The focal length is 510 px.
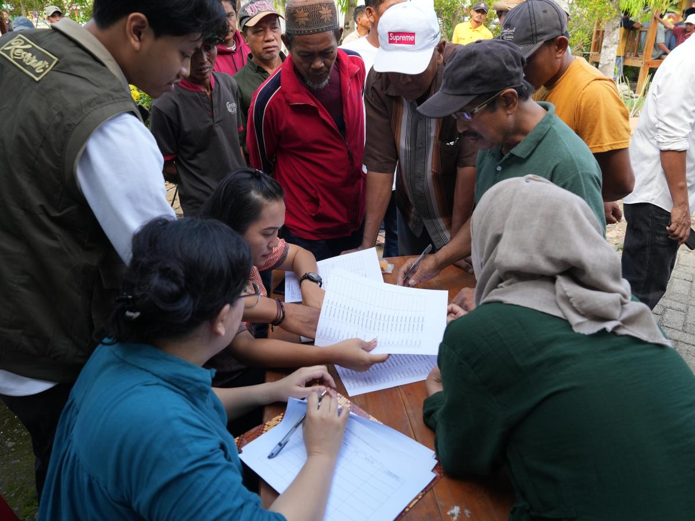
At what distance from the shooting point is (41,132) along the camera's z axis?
1169mm

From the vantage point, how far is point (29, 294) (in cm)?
124

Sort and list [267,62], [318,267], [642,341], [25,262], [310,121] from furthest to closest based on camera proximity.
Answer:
[267,62]
[310,121]
[318,267]
[25,262]
[642,341]

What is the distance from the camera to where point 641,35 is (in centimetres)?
1209

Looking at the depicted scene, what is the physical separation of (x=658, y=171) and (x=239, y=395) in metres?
2.49

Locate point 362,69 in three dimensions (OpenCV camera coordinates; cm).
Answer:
(9, -107, 286)

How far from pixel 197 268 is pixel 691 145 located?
2798 millimetres

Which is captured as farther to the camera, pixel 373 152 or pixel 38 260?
pixel 373 152

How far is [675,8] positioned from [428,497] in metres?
13.0

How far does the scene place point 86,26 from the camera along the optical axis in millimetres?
1320

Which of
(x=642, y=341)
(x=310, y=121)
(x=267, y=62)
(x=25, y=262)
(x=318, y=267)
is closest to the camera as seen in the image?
(x=642, y=341)

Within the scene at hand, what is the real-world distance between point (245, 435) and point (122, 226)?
24.0 inches

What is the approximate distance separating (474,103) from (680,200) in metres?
1.60

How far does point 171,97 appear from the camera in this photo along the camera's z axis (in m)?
2.84

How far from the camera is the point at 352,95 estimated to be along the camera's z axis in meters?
2.69

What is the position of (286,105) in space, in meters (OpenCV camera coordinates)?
(-0.31, -0.78, 2.57)

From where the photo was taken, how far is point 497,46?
1684 mm

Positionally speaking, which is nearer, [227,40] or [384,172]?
[384,172]

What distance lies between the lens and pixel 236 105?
125 inches

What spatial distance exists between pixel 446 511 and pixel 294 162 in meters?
2.00

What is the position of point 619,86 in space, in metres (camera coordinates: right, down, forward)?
(5.18, -3.31, 9.70)

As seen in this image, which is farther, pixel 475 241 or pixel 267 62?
pixel 267 62

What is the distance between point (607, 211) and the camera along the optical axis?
2609mm
